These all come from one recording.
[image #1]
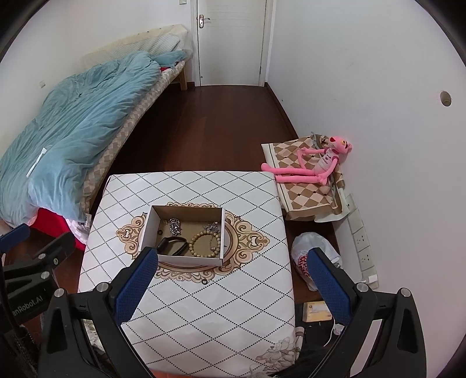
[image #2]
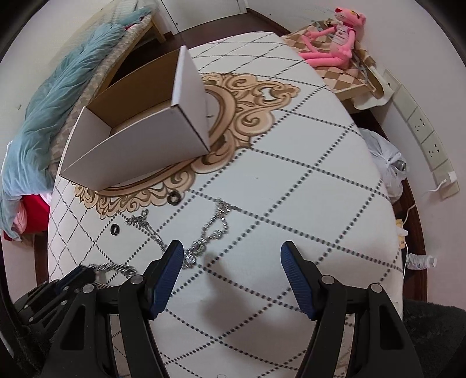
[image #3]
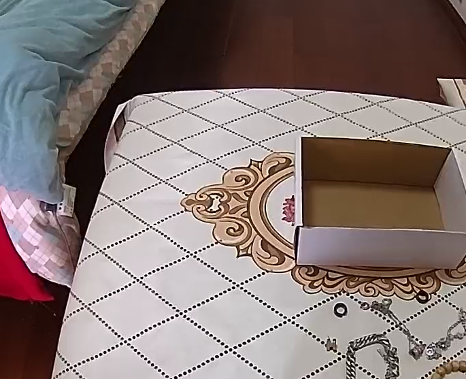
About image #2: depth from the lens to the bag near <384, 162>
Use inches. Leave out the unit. 14.3
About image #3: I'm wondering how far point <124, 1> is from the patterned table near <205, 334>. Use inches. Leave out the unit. 27.9
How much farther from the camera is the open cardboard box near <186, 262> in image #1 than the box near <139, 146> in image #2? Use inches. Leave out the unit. 9.0
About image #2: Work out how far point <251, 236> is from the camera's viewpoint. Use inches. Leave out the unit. 5.5
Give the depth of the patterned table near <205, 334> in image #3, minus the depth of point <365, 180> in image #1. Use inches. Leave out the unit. -8.4
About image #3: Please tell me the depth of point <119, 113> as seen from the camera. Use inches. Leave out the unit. 26.4
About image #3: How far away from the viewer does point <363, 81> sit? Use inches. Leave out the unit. 54.1
